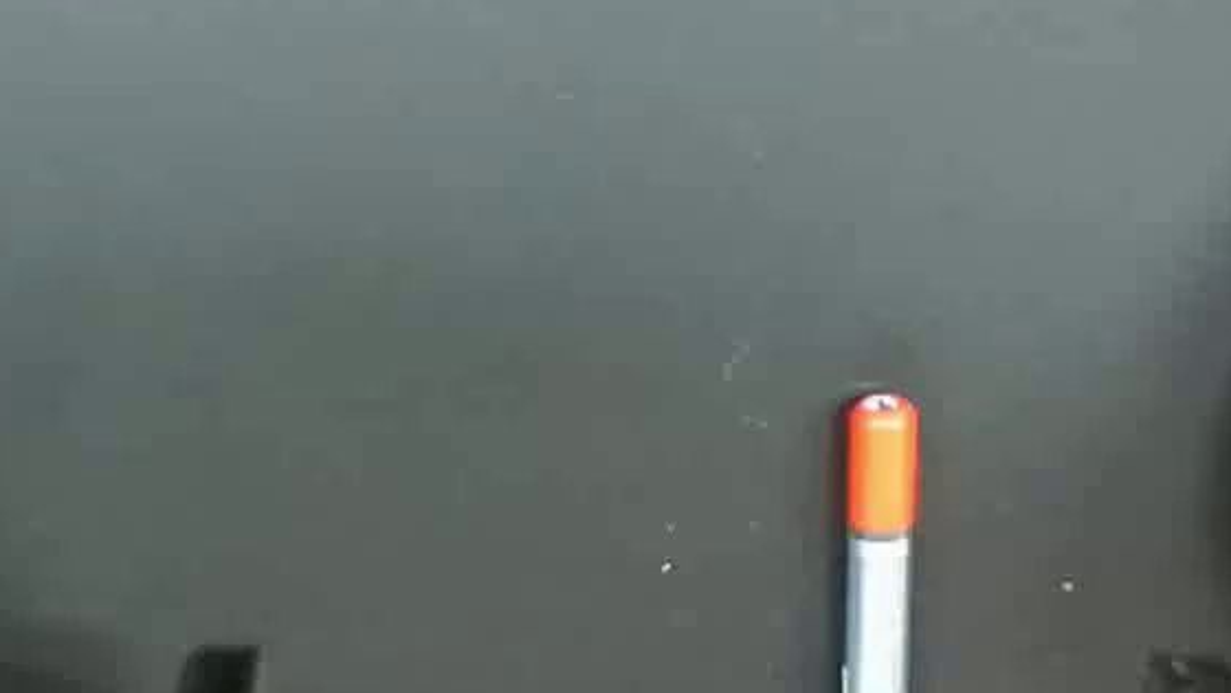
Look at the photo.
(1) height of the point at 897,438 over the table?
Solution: 16 mm
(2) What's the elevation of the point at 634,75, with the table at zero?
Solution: 0 mm
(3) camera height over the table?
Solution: 432 mm
